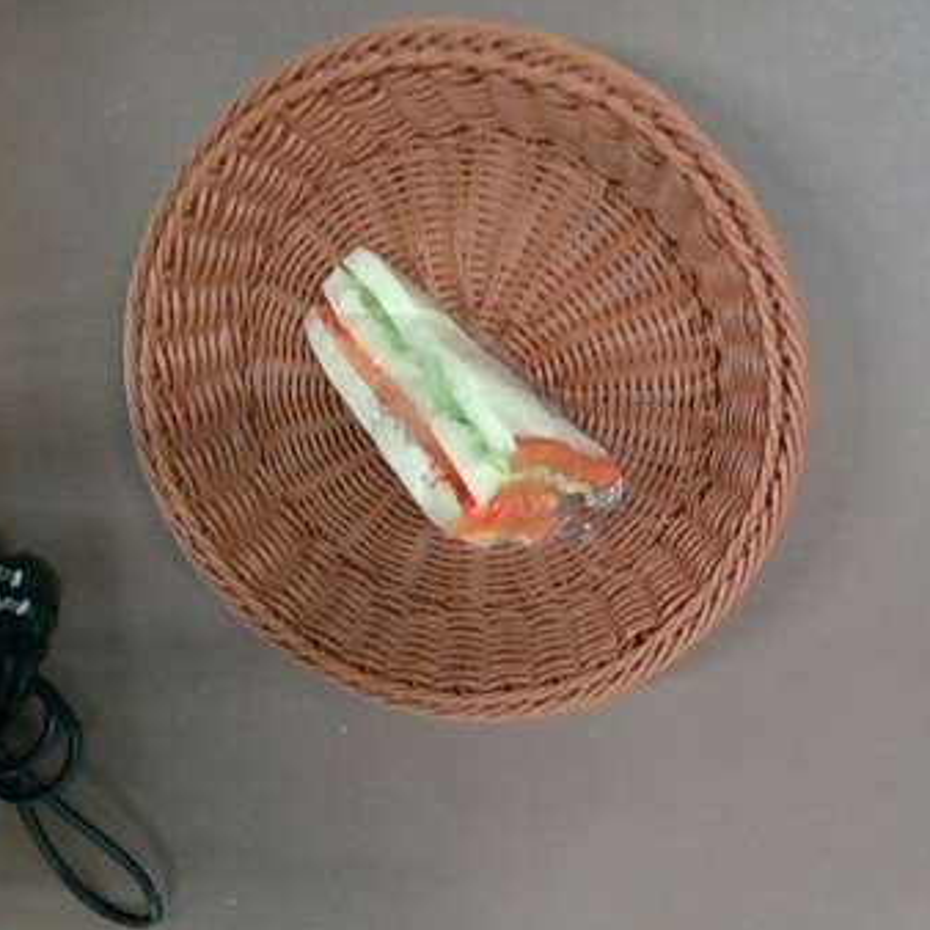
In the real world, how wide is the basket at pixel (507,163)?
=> approximately 0.289 metres
